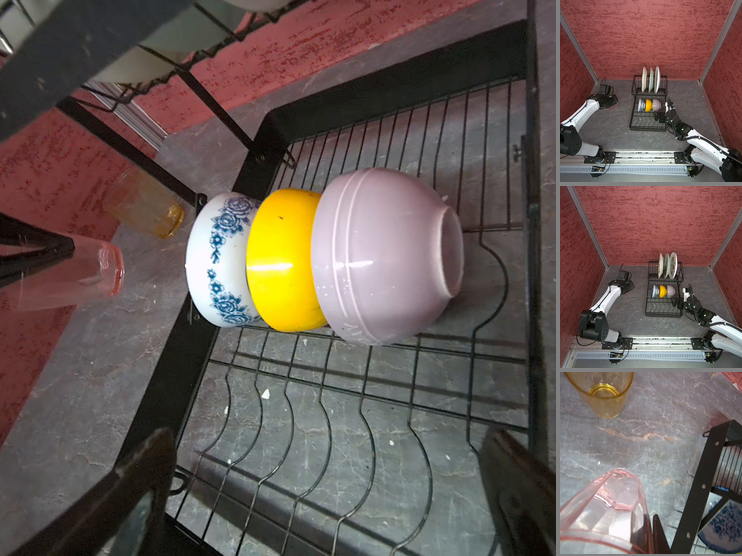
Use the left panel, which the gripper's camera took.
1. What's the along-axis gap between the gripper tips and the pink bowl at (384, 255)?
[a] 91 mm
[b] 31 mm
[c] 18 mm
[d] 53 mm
[a]
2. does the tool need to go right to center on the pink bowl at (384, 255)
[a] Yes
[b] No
[a]
